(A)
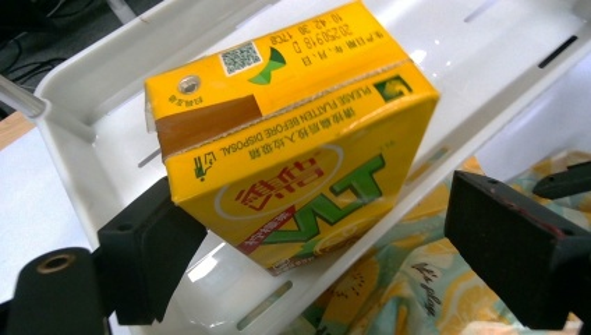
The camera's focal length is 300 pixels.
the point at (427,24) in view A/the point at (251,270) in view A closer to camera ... The point at (251,270) in view A
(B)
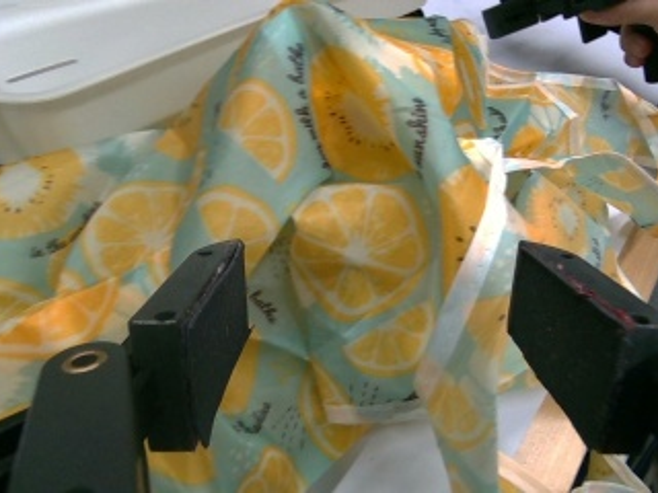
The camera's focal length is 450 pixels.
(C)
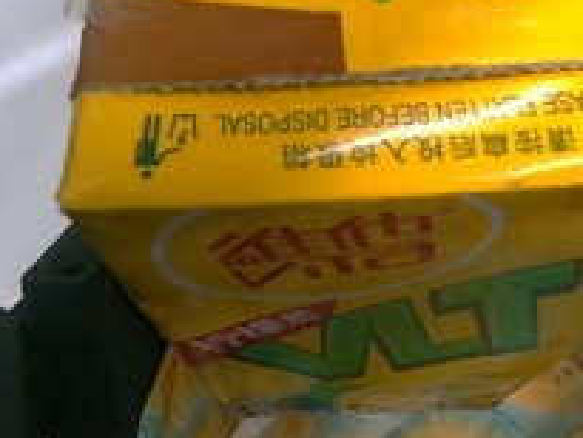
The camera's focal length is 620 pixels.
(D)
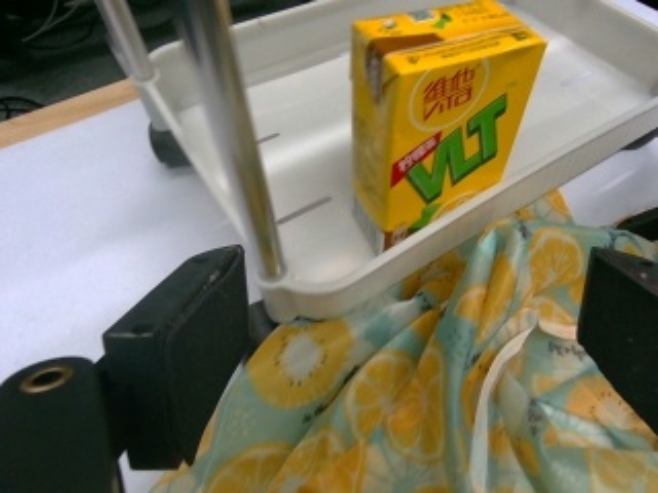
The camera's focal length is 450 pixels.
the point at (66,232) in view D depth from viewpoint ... 0.30 m
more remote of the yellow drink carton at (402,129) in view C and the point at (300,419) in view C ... The point at (300,419) in view C
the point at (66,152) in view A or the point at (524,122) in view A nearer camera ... The point at (66,152) in view A
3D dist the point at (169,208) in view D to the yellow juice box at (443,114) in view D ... 0.21 m
